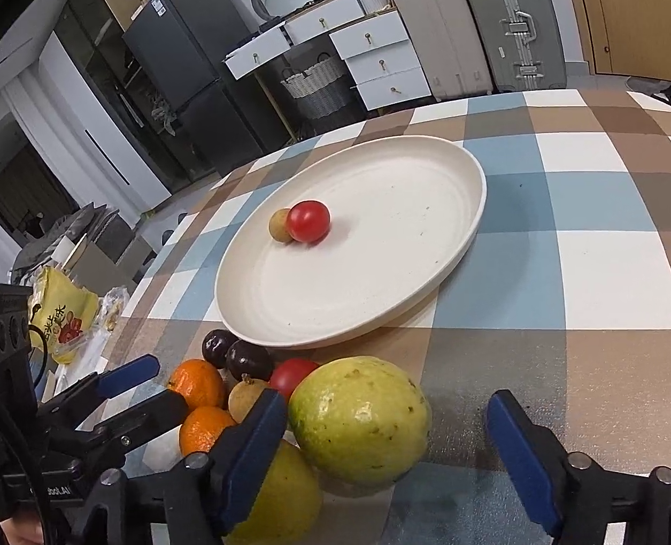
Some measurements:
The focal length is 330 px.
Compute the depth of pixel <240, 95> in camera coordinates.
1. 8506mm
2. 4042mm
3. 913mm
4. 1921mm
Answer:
4.
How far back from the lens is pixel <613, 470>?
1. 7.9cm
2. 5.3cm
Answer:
1.
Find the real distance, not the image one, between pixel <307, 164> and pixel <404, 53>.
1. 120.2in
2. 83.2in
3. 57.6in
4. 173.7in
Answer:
3.
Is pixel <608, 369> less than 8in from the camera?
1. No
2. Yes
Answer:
2.
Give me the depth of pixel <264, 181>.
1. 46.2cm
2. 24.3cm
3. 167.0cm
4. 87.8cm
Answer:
1.
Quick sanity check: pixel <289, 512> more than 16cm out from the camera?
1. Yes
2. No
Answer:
2.
